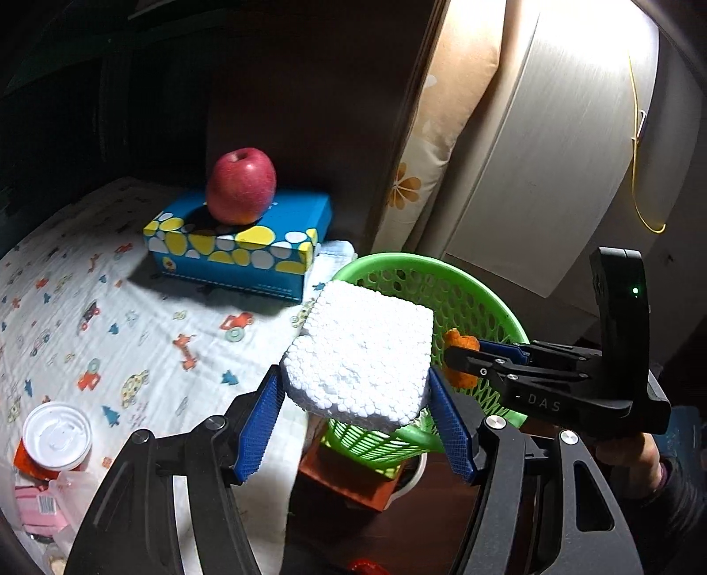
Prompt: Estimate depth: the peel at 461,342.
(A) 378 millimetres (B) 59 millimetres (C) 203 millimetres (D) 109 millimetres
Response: (C) 203 millimetres

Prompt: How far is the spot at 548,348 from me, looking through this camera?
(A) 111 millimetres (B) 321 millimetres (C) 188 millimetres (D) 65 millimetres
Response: (C) 188 millimetres

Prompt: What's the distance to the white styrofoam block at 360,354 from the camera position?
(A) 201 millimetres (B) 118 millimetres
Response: (B) 118 millimetres

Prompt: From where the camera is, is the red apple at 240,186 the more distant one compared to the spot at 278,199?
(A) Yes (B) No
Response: (B) No

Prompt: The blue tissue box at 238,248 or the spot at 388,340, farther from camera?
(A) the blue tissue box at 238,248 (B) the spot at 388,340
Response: (A) the blue tissue box at 238,248

